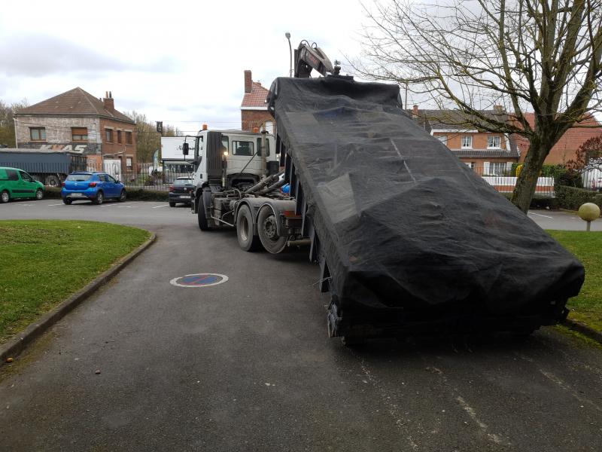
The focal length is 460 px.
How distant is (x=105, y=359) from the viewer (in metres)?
4.27

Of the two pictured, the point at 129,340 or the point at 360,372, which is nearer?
the point at 360,372

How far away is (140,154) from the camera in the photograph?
62.9m

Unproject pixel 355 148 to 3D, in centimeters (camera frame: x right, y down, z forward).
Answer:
(68, -97, 571)

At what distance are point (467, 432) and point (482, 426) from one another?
0.14m

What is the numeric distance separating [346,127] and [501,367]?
12.3 ft

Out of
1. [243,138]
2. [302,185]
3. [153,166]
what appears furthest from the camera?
[153,166]

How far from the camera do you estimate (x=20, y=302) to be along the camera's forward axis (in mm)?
5434

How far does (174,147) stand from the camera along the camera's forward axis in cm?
3294

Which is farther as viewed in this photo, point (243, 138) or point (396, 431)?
point (243, 138)

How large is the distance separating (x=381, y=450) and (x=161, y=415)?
5.12ft

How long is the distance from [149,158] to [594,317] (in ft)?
216

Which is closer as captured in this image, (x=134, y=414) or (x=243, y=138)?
(x=134, y=414)

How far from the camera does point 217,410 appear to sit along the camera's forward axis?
3340 mm

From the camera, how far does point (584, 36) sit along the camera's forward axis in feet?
21.6

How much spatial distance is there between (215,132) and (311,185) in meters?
7.07

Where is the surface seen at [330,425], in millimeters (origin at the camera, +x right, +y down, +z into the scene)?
(206, 1377, 3160)

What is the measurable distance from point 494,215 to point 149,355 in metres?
3.66

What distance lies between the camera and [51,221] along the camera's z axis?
514 inches

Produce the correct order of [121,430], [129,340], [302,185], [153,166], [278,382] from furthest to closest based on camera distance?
1. [153,166]
2. [302,185]
3. [129,340]
4. [278,382]
5. [121,430]

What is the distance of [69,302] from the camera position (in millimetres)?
5738

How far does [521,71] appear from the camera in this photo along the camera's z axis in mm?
7227

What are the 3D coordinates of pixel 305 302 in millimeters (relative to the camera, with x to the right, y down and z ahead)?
(57, 1050, 6281)
